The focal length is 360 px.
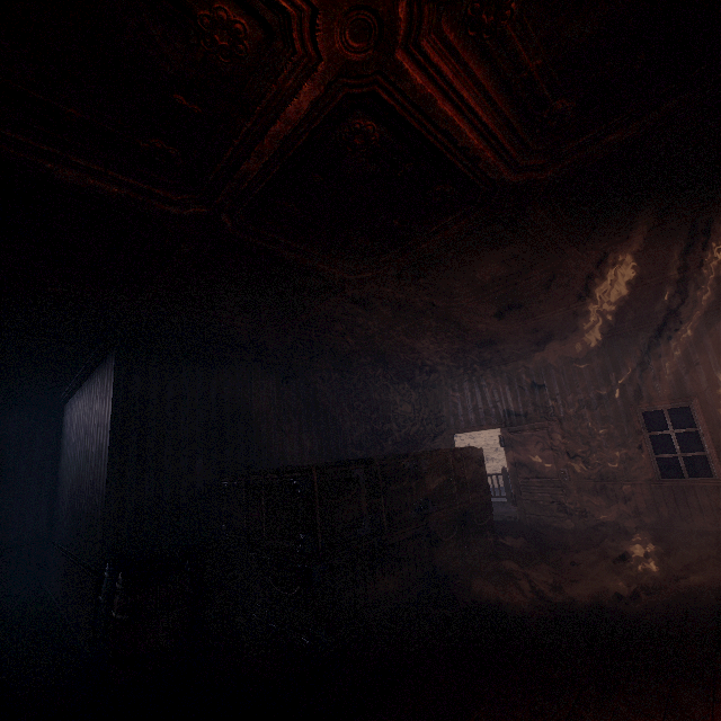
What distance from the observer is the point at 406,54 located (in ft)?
6.39

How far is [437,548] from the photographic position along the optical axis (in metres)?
5.37

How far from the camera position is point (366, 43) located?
1.87 m

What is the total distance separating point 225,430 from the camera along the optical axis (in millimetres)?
5887

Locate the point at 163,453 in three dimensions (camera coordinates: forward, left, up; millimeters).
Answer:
(5176, 2822, -1334)

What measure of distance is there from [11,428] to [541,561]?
10.6 meters

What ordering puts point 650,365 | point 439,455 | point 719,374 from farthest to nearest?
point 650,365 > point 719,374 > point 439,455

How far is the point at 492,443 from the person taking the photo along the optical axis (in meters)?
21.5

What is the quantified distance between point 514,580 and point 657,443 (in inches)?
731

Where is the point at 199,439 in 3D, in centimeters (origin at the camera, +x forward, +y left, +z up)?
(557, 248, -123)

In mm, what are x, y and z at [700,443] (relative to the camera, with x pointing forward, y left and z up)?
(17438, -16429, -4005)

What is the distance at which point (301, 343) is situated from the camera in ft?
21.2

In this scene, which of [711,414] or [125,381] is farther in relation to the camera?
[711,414]

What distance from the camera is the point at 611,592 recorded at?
434 cm

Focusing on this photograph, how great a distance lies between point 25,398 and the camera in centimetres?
793

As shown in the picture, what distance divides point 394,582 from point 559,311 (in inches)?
200

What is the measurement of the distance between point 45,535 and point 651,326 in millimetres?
13226

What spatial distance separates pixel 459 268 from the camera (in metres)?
4.38

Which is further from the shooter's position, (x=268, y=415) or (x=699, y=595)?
(x=268, y=415)

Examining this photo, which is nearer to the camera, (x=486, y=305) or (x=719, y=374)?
(x=486, y=305)

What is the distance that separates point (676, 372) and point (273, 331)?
7.50 m

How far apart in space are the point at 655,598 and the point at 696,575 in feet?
3.45

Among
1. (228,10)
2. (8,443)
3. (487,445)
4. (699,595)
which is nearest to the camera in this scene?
(228,10)
